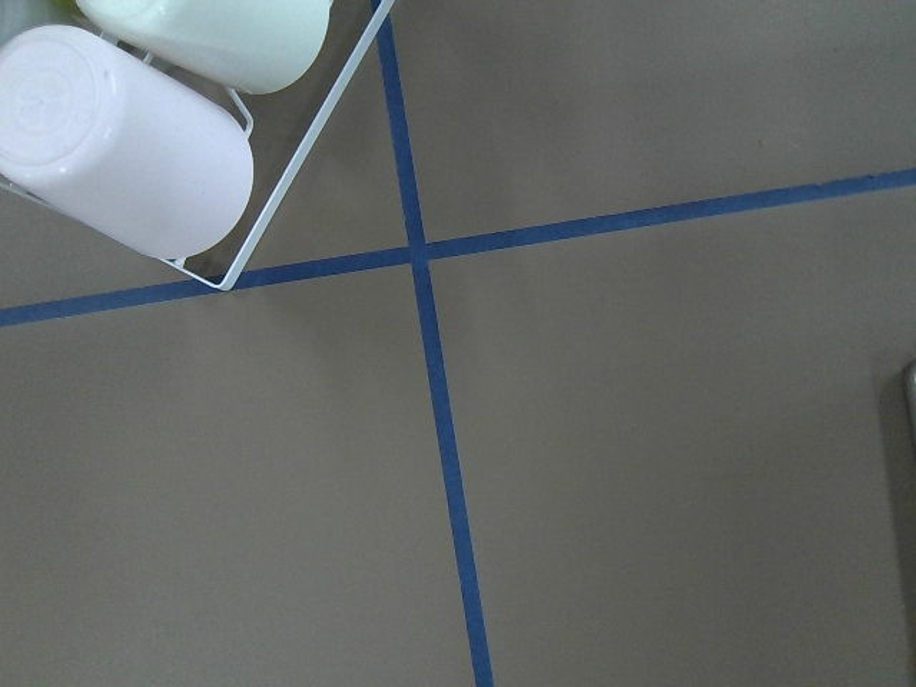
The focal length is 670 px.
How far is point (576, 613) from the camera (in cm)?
37.4
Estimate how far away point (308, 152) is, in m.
0.384
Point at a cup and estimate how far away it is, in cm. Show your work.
Position in the image: (129, 150)
Opposite edges: (72, 216), (155, 71)
Size in pixels = sqrt((155 - 72)^2 + (216 - 71)^2) = 167 px
Real size: about 6.1 cm
Distance from the camera = focal length * real size / size in pixels = 670 * 6.1 / 167 = 24.5 cm
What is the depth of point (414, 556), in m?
0.376
